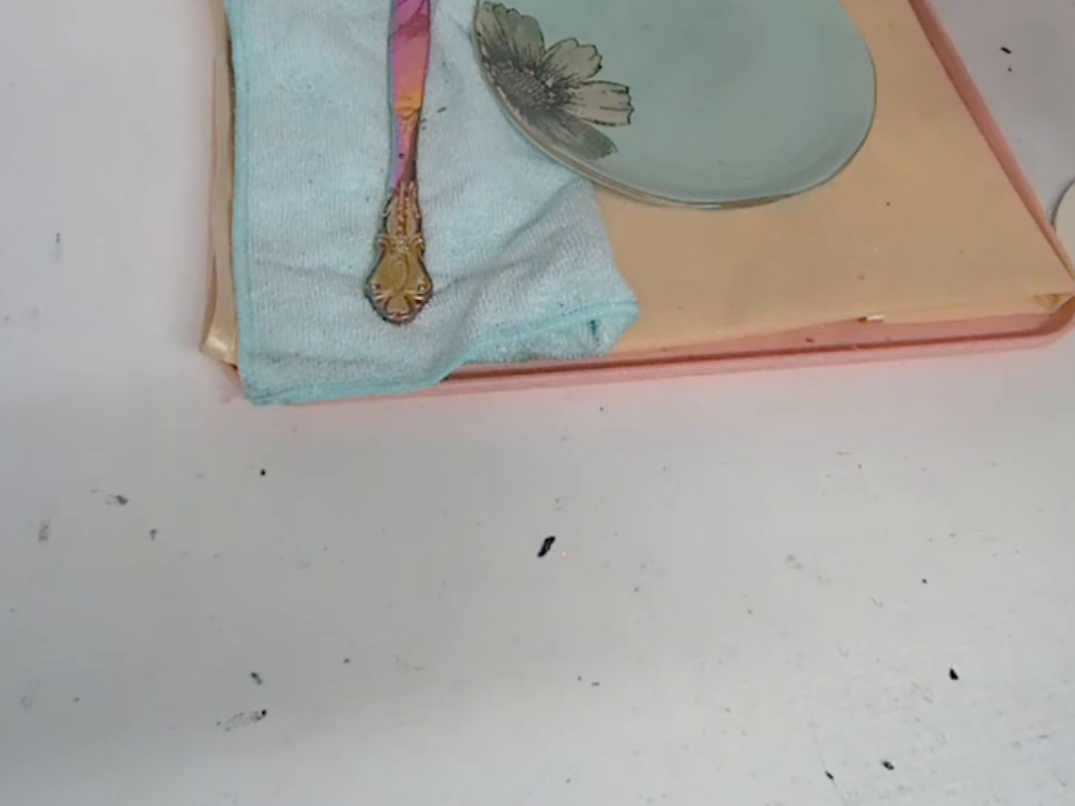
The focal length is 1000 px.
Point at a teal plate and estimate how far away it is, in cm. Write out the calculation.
Location: (674, 58)
Edge pixels: (475, 34), (874, 87)
Size in pixels = √((874 - 475)² + (87 - 34)²) = 403 px
Physical size ≈ 19.5 cm
Depth = focal length · physical size / size in pixels = 1000 · 19.5 / 403 = 48.4 cm
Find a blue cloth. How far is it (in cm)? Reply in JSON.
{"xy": [515, 244], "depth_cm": 40.8}
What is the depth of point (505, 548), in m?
0.359
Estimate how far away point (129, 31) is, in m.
0.474
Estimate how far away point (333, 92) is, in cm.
44.7
